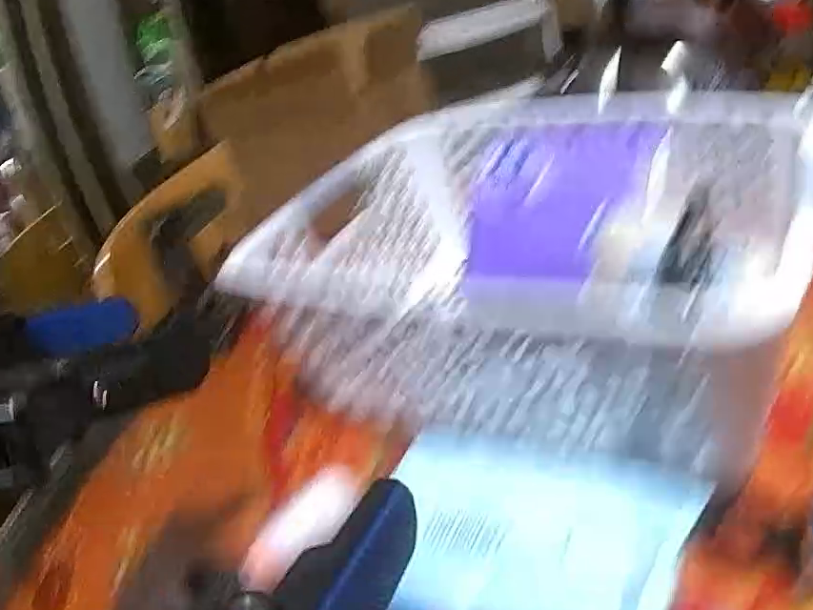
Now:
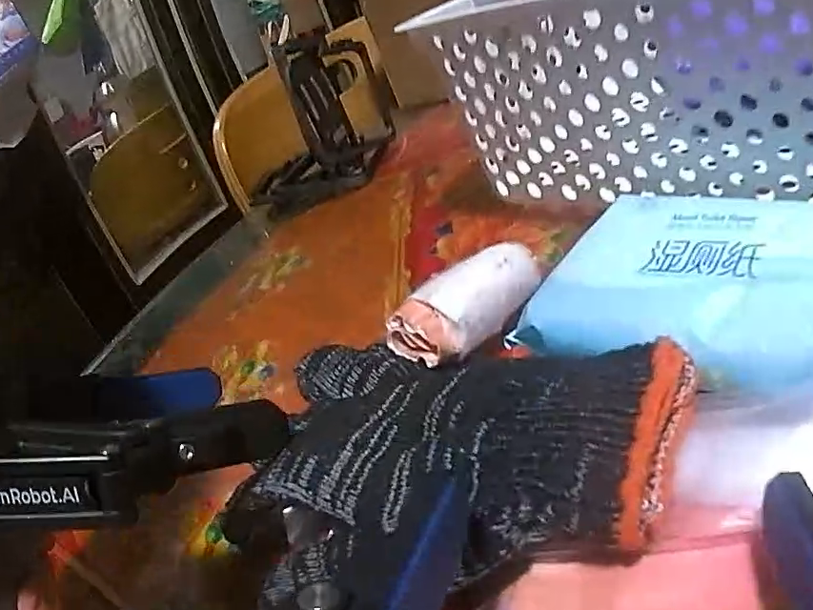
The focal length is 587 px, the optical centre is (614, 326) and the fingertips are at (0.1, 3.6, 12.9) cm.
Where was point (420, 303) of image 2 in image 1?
[262, 548]
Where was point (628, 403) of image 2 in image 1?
out of view
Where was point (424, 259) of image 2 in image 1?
[274, 464]
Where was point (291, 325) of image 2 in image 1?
[172, 518]
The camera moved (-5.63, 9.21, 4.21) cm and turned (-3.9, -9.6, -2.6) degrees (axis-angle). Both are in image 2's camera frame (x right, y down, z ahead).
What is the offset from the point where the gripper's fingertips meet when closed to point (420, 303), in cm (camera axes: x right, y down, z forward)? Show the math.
In image 1: (262, 548)
Lens distortion: too large to triangulate
Depth by eye: about 21.8 cm
Right of the camera: about -7.5 cm
Down from the camera: about -0.9 cm
From the fingertips = (right, down, depth) - fingertips = (-7.5, -0.9, 21.8) - (0.1, 3.6, 12.9) = (-7.6, -4.5, 8.9) cm
If I closed now, would that point be between the fingertips? no
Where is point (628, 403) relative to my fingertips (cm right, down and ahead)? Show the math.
In image 1: out of view, so can't triangulate
Depth by eye: about 14.8 cm
Right of the camera = (x - centre x) * depth / focal length = (628 - 614) * 14.8 / 587 = 0.4 cm
Down from the camera = (y - centre y) * depth / focal length = (403 - 326) * 14.8 / 587 = 1.9 cm
From the fingertips = (right, down, depth) - fingertips = (0.4, 1.9, 14.8) - (0.1, 3.6, 12.9) = (0.3, -1.7, 1.9) cm
If I closed now, would that point be between the fingertips? no
